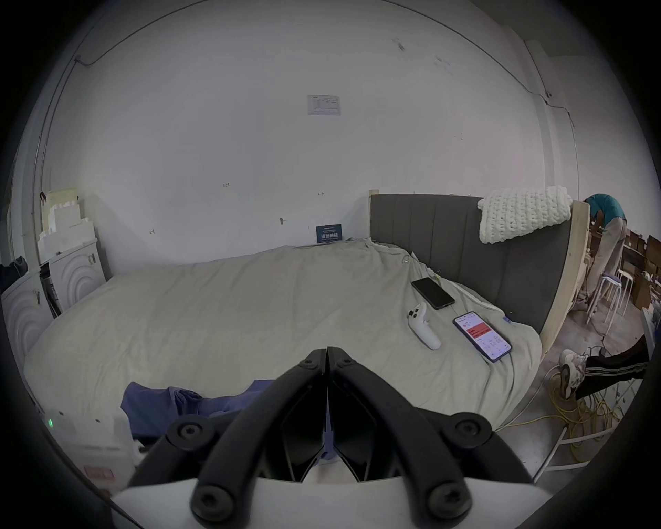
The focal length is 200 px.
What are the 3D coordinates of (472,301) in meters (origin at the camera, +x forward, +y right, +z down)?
(0.445, 0.393, 0.100)

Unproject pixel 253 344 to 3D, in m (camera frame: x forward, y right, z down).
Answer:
(0.412, -0.180, 0.186)

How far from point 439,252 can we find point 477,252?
6.98 inches

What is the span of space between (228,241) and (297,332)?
986mm

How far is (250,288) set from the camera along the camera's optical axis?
685mm

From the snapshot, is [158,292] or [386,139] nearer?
[158,292]

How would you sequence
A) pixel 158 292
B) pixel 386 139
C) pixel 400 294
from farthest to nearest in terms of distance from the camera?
pixel 386 139, pixel 158 292, pixel 400 294

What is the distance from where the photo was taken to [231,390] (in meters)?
0.29

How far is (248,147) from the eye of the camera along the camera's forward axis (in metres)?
1.02

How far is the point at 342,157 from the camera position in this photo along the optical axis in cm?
117.8

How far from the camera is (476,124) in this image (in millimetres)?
1287

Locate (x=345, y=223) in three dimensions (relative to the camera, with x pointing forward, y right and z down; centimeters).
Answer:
(132.7, 9.8, -28.7)

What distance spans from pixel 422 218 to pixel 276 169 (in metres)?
0.91

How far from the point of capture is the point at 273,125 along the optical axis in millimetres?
1007

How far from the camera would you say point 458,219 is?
1.726 feet

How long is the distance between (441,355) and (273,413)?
410mm

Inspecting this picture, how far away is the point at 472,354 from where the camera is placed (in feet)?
1.05

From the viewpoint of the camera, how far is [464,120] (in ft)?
4.10

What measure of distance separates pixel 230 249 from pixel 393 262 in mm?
1017

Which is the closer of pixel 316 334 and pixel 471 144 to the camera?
pixel 316 334

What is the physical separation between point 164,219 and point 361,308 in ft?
4.55

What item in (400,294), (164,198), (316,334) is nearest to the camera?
(316,334)

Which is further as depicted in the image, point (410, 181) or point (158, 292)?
point (410, 181)
